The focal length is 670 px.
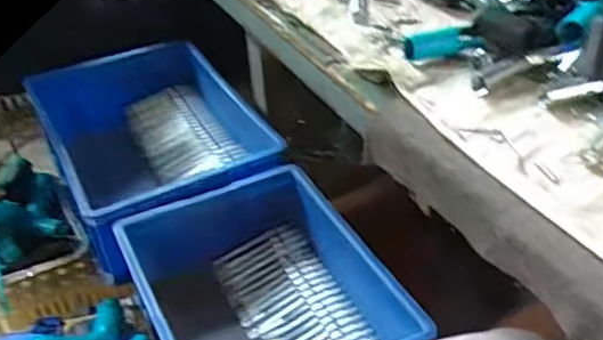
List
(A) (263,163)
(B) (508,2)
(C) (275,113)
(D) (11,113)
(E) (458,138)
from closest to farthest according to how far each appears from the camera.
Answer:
1. (E) (458,138)
2. (B) (508,2)
3. (A) (263,163)
4. (C) (275,113)
5. (D) (11,113)

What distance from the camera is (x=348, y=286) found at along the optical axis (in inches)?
33.36

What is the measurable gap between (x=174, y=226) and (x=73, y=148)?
0.348 m

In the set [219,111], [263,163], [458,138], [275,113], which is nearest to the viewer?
[458,138]

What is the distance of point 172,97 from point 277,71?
0.601 ft

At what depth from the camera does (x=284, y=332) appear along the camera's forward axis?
0.835 m

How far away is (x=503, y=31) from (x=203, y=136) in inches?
19.44

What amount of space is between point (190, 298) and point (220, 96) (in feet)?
1.051

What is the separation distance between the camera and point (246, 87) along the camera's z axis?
110.9cm

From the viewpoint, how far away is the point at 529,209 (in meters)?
0.554

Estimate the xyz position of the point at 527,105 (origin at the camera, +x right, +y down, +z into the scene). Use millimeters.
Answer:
(226, -64, 669)

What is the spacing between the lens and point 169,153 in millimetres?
1039

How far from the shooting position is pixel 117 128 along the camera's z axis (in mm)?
1086

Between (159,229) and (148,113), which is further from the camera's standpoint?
(148,113)

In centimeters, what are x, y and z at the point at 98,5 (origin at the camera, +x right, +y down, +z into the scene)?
(-36.5, -29.6, 120.0)

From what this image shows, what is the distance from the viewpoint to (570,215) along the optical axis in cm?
56.1

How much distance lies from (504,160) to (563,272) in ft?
0.398

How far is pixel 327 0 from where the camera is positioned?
855 millimetres

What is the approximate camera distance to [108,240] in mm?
864

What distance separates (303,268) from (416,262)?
28.0cm

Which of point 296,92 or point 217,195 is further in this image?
point 296,92

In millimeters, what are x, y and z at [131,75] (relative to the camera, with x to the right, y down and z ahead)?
(-274, -152, 1075)

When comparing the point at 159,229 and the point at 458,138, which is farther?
the point at 159,229
